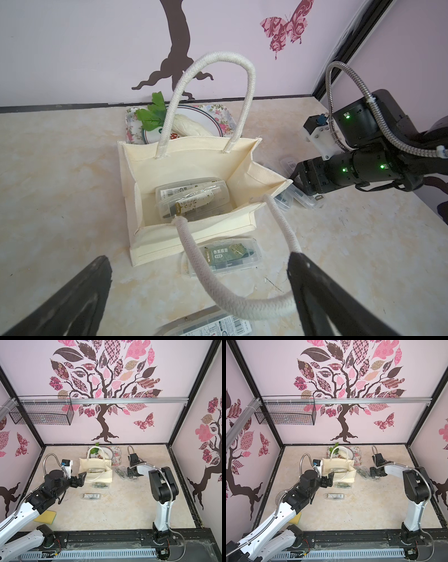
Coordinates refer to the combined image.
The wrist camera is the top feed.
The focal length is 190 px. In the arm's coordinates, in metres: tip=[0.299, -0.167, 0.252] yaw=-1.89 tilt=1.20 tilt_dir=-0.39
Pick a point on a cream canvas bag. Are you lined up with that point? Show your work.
Cream canvas bag: pixel (188, 163)
Where the gripper would land, going straight down: (170, 314)
Gap right in the image ≈ 0.010 m
Gap up in the image ≈ 0.193 m
Image right, in the arm's axes = (cos(yaw), sin(yaw)) = (cos(-1.89), sin(-1.89)) = (-0.314, -0.949)
Image up, in the arm's axes = (-sin(yaw), cos(yaw)) = (0.949, -0.314)
Move = gap right × image right + gap up × image up = 0.010 × (-0.314, -0.949) + 0.193 × (0.949, -0.314) = (0.180, -0.070) m
Target = tip + move = (0.299, -0.167) + (0.180, -0.070) = (0.479, -0.237) m
Length of the move = √(0.180² + (-0.070)²) = 0.193 m
Lined up (within 0.02 m)? 0.193 ≥ 0.02, so no
